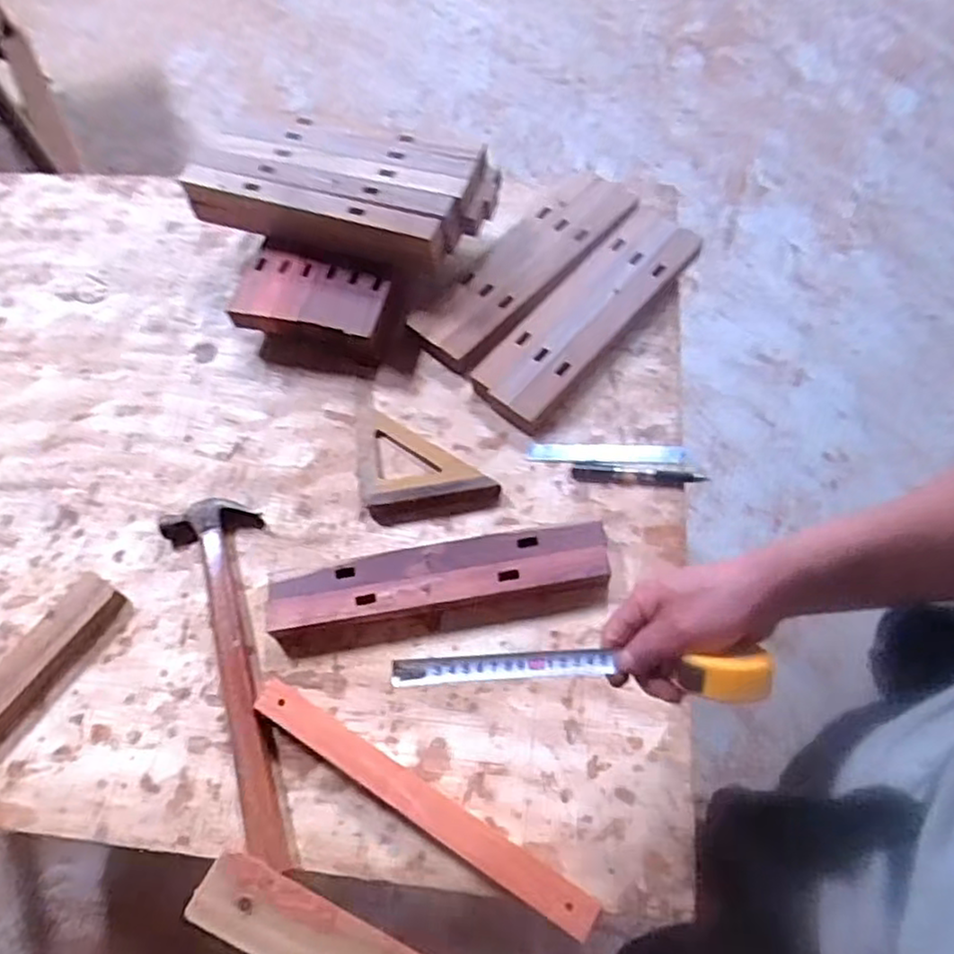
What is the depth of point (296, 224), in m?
0.798
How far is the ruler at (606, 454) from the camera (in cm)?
75.1
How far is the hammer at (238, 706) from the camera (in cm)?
65.8
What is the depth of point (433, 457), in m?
0.755
